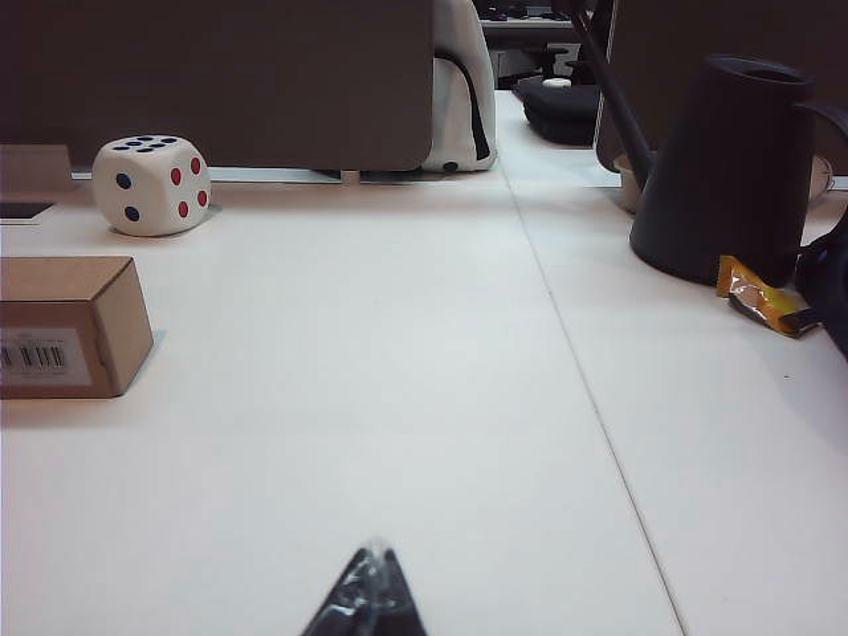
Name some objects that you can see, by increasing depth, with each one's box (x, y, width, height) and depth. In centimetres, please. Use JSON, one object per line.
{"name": "brown cardboard box", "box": [0, 257, 152, 142], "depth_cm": 34.7}
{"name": "gold candy wrapper", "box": [717, 256, 103, 82], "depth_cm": 46.4}
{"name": "black watering can", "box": [566, 0, 282, 286], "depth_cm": 48.9}
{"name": "white dice", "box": [93, 135, 118, 101], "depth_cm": 56.5}
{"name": "white backpack", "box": [421, 0, 76, 172], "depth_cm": 74.2}
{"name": "black bag", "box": [514, 77, 86, 69], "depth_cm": 91.4}

